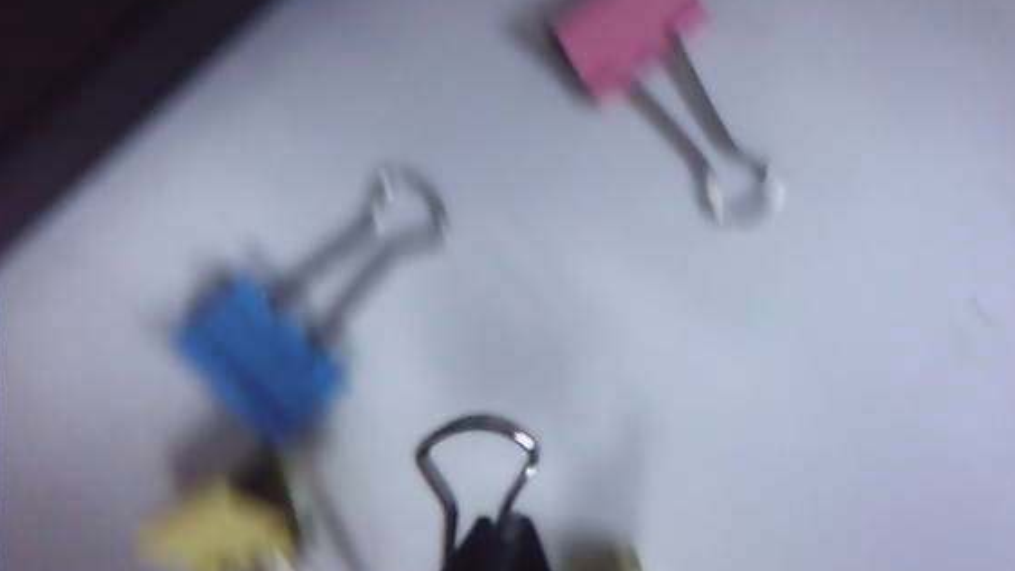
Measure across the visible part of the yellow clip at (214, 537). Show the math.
Real size ~ 1.9 cm
Endpoints: (163, 563), (276, 507)
Apparent size = sqrt((276 - 163)**2 + (563 - 507)**2) = 126 px
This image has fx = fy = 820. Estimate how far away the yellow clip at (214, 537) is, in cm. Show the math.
Distance = focal length * real size / apparent size = 820 * 1.9 / 126 = 12.4 cm
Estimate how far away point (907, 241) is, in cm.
15.1
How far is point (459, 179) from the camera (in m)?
0.144
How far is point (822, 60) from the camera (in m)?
0.150
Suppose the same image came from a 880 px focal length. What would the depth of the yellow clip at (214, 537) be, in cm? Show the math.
Distance = focal length * real size / apparent size = 880 * 1.9 / 126 = 13.3 cm
